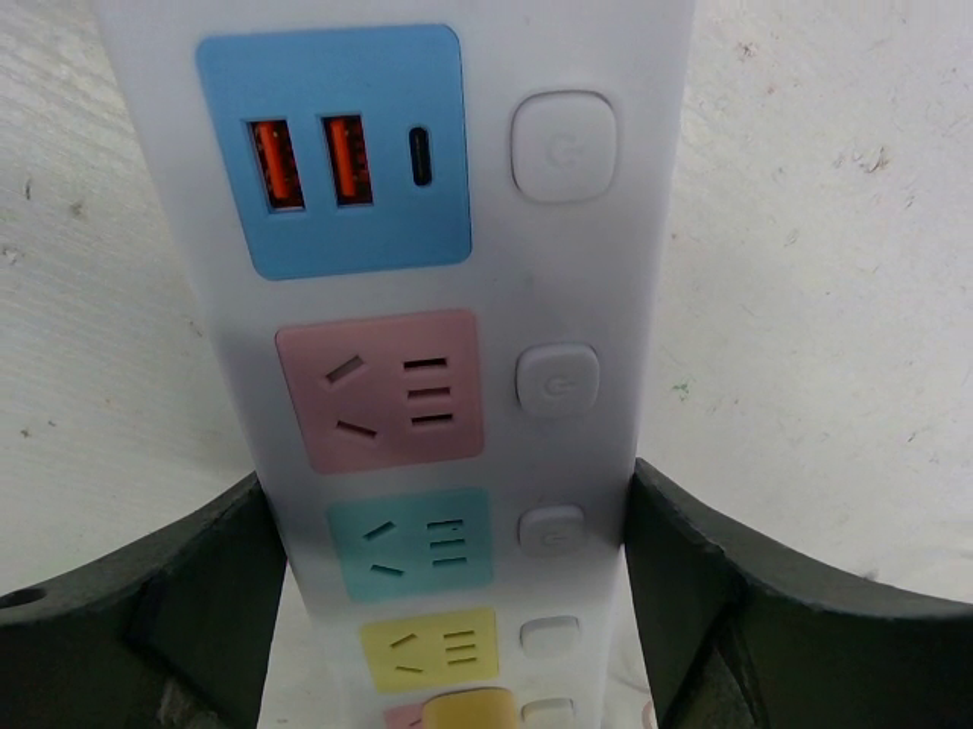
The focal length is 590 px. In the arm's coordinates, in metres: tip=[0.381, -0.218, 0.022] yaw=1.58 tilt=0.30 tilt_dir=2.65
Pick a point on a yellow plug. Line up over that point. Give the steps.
Yellow plug: pixel (488, 706)
Spot straight below the gripper: (463, 467)
Offset right in the image ~ 0.003 m
Offset up in the image ~ -0.071 m
Image right, in the arm's axes = (cos(yaw), sin(yaw)) = (cos(1.58), sin(1.58)) = (-0.009, 1.000)
Image up, in the arm's axes = (-sin(yaw), cos(yaw)) = (-1.000, -0.009)
Move = offset right * image right + offset up * image up = 0.003 * (-0.009, 1.000) + (-0.071) * (-1.000, -0.009) = (0.071, 0.004) m
New position = tip + move = (0.381, -0.218) + (0.071, 0.004) = (0.452, -0.214) m
Length of the move = sqrt(0.071**2 + 0.004**2) = 0.071 m
Lined up before moving (within 0.02 m)? 0.071 >= 0.02, so no
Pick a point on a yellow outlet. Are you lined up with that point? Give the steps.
Yellow outlet: pixel (447, 649)
Spot straight below the gripper: (463, 467)
Offset right in the image ~ -0.007 m
Offset up in the image ~ -0.041 m
Image right, in the arm's axes = (cos(yaw), sin(yaw)) = (cos(1.58), sin(1.58)) = (-0.009, 1.000)
Image up, in the arm's axes = (-sin(yaw), cos(yaw)) = (-1.000, -0.009)
Move = offset right * image right + offset up * image up = -0.007 * (-0.009, 1.000) + (-0.041) * (-1.000, -0.009) = (0.041, -0.007) m
New position = tip + move = (0.381, -0.218) + (0.041, -0.007) = (0.422, -0.225) m
Length of the move = sqrt(0.041**2 + (-0.007)**2) = 0.042 m
Lined up (within 0.02 m)? 0.042 >= 0.02, so no
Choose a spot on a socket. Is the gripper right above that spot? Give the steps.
Socket: pixel (383, 388)
Spot straight below the gripper: (463, 467)
Offset right in the image ~ -0.016 m
Offset up in the image ~ 0.041 m
Image right, in the arm's axes = (cos(yaw), sin(yaw)) = (cos(1.58), sin(1.58)) = (-0.009, 1.000)
Image up, in the arm's axes = (-sin(yaw), cos(yaw)) = (-1.000, -0.009)
Move = offset right * image right + offset up * image up = -0.016 * (-0.009, 1.000) + 0.041 * (-1.000, -0.009) = (-0.041, -0.016) m
New position = tip + move = (0.381, -0.218) + (-0.041, -0.016) = (0.340, -0.234) m
Length of the move = sqrt((-0.041)**2 + (-0.016)**2) = 0.044 m
Lined up (within 0.02 m)? 0.044 >= 0.02, so no
